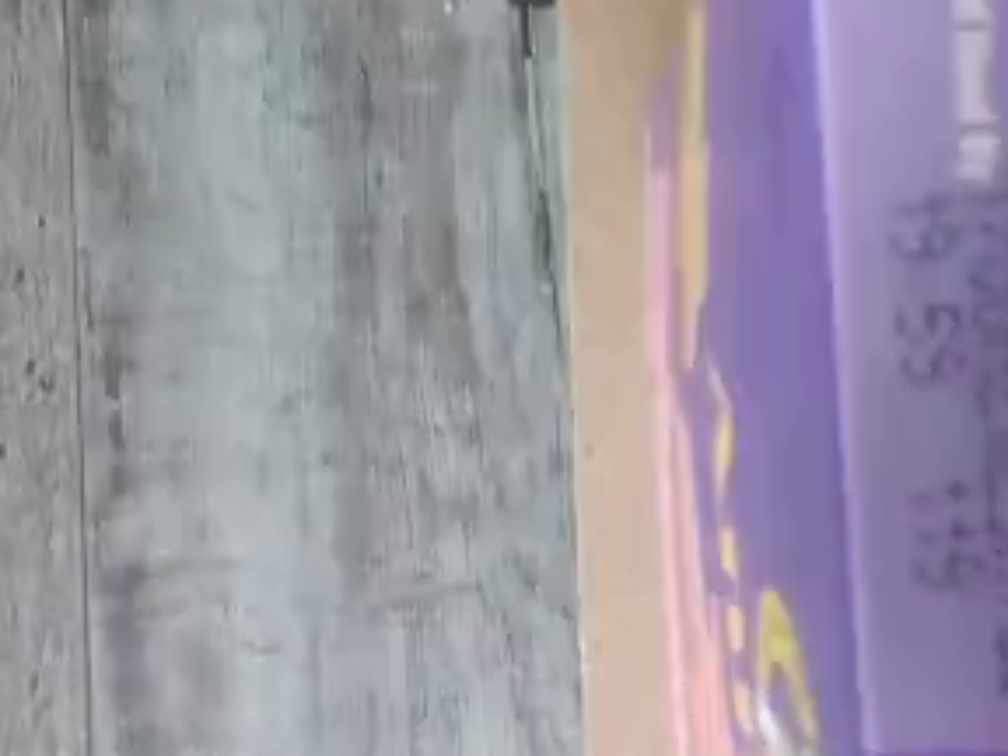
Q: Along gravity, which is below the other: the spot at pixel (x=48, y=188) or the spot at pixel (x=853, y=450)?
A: the spot at pixel (x=48, y=188)
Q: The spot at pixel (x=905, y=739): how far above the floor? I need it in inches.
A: about 10.7 inches
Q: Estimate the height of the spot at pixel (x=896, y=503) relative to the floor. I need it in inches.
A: about 10.7 inches
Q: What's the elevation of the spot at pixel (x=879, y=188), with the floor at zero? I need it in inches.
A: about 10.8 inches
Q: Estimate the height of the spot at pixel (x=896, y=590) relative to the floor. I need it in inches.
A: about 10.7 inches
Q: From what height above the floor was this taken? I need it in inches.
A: about 15.8 inches
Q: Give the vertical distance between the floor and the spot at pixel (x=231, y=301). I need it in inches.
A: about 0.0 inches
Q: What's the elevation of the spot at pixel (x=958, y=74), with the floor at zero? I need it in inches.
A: about 10.8 inches
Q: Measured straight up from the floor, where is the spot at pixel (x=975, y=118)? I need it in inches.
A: about 10.8 inches
